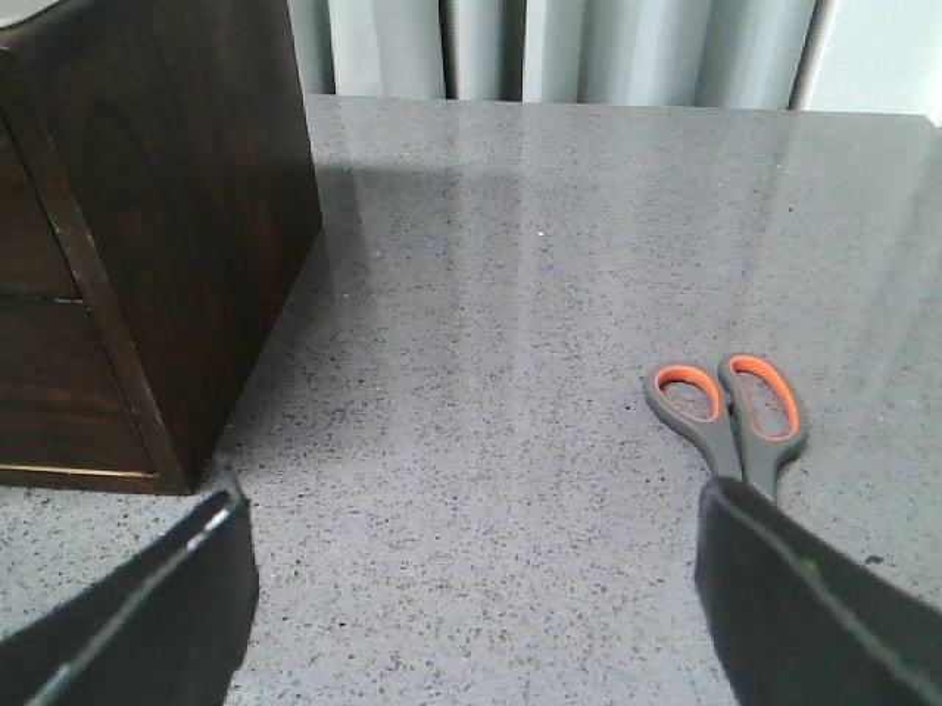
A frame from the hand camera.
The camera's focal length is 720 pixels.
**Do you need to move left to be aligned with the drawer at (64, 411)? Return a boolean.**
True

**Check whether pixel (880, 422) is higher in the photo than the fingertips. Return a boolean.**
True.

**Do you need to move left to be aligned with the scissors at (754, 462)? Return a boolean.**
False

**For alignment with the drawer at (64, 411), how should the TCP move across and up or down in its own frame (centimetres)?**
Left by 17.2 cm, down by 6.6 cm.

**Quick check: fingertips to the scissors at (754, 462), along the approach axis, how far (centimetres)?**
20.0 cm.

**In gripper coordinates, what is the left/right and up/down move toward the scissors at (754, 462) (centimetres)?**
Right by 13.4 cm, down by 10.5 cm.

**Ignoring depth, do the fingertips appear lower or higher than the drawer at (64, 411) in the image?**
Lower.

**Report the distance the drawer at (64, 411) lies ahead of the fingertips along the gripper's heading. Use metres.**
0.180 m.

